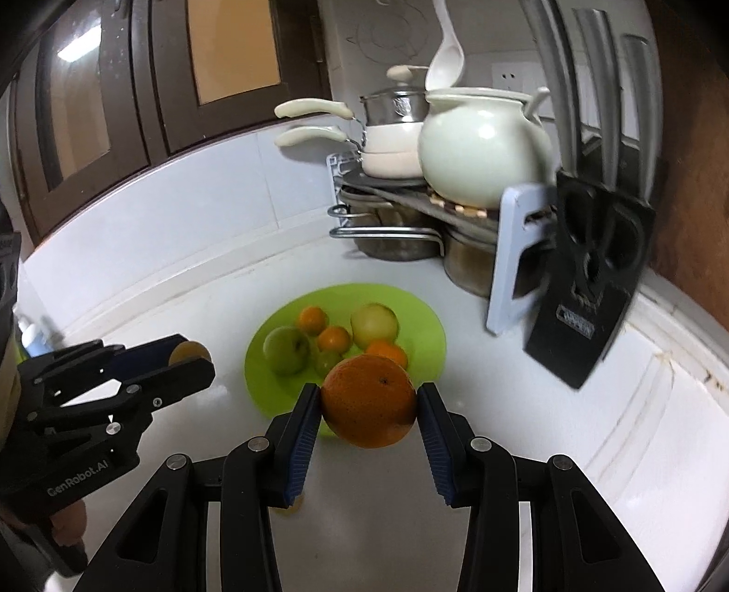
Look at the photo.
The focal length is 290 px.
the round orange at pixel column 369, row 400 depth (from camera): 10 centimetres.
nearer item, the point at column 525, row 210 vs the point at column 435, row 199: The point at column 525, row 210.
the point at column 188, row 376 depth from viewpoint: 12 centimetres.
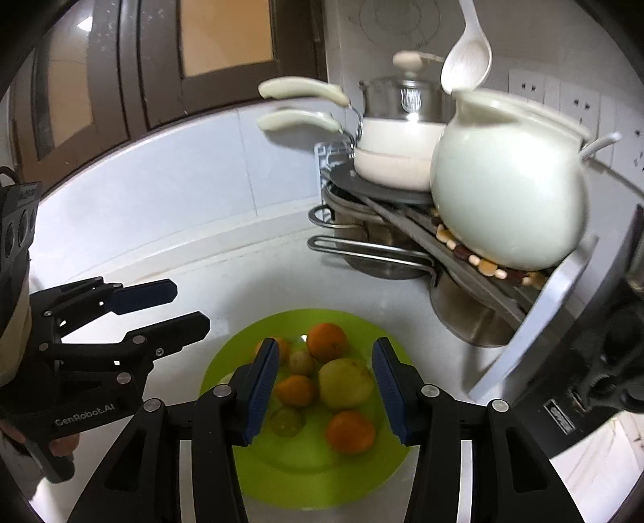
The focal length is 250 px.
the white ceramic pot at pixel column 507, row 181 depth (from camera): 12 centimetres.
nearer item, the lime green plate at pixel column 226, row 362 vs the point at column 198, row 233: The lime green plate at pixel column 226, row 362.
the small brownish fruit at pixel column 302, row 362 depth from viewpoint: 23 centimetres.
